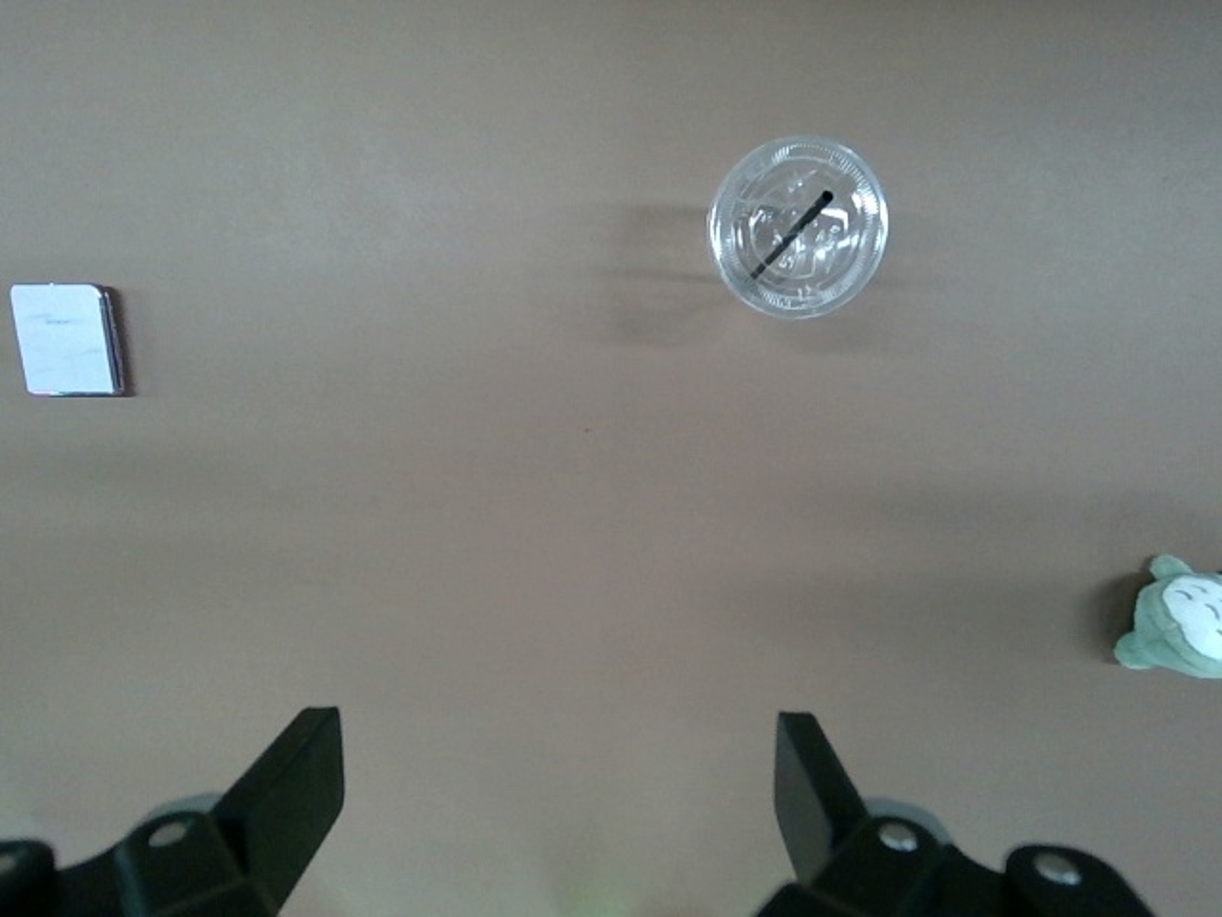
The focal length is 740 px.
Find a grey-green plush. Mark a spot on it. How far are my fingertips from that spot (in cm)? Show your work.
Where the fingertips would meet: pixel (567, 730), depth ≈ 16.4 cm
Grey-green plush: pixel (1175, 621), depth ≈ 53.7 cm
Forward = object depth - fingertip depth = 53.7 - 16.4 = 37.3 cm
Right of the fingertips ≈ 42.2 cm
Down from the fingertips ≈ 5.8 cm
Total distance = √(forward² + right² + down²) = √(37.3² + 42.2² + 5.8²) = 56.6 cm
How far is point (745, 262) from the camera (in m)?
0.422
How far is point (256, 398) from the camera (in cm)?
59.7
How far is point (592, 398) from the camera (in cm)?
58.2
